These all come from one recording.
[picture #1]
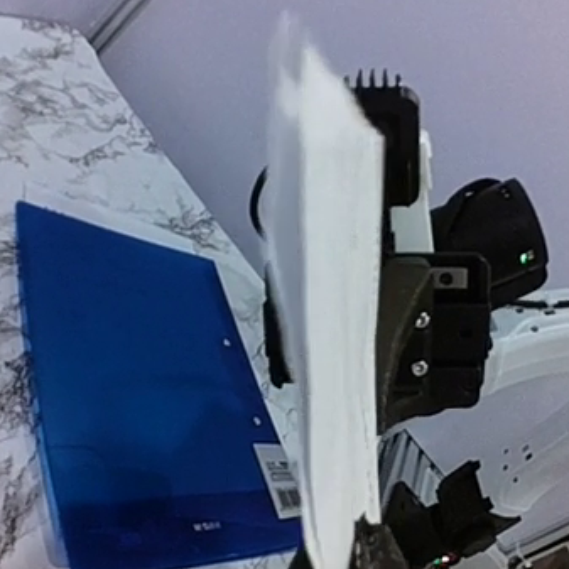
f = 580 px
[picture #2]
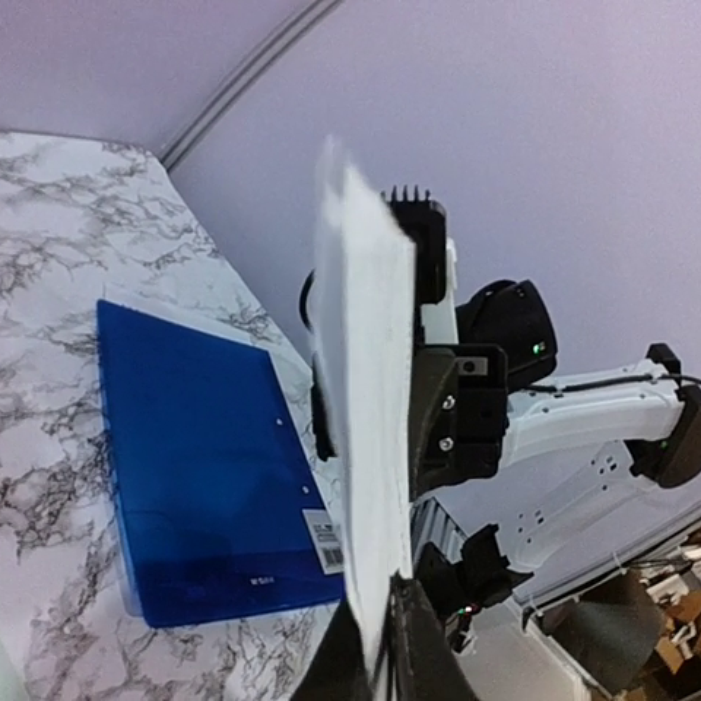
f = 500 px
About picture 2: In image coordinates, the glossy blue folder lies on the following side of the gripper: left.
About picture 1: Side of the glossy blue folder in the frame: left.
